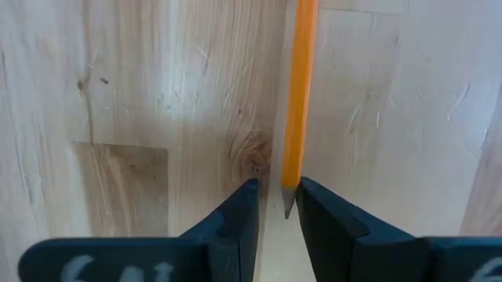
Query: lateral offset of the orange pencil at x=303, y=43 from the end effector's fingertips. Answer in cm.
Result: 0.9 cm to the right.
